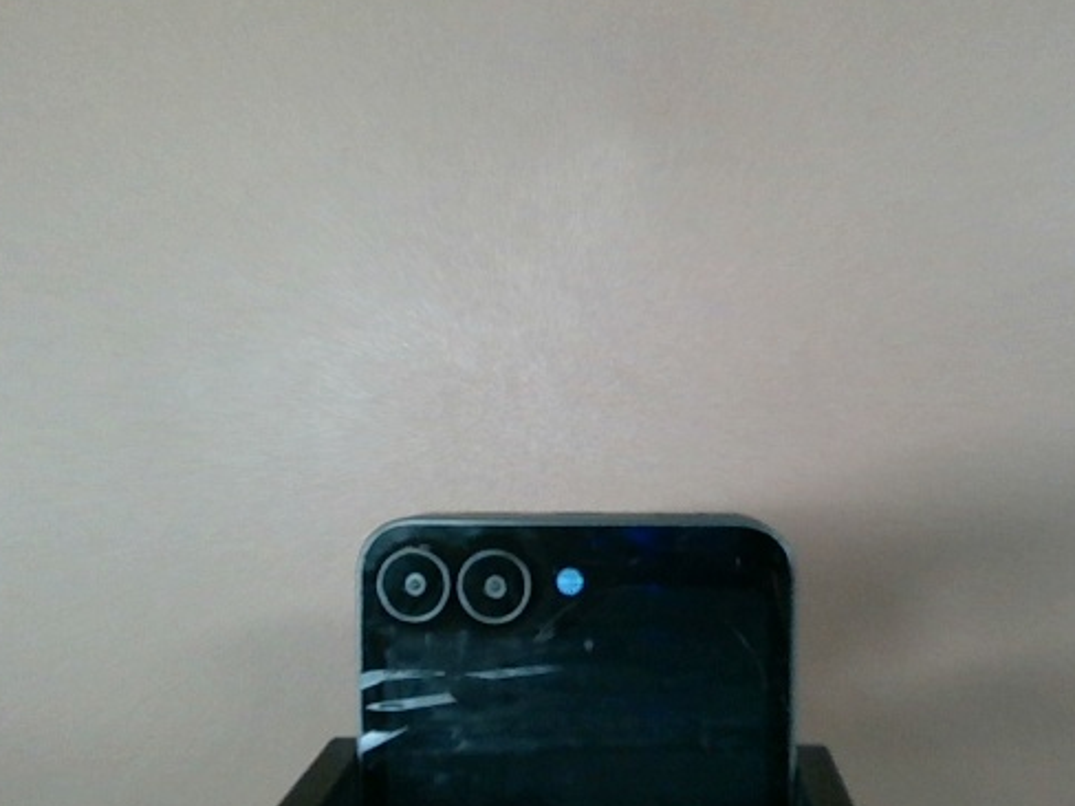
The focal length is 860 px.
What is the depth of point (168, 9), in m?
0.244
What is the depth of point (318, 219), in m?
0.244
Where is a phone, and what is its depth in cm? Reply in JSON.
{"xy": [576, 745], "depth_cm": 14.4}
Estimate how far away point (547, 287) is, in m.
0.243
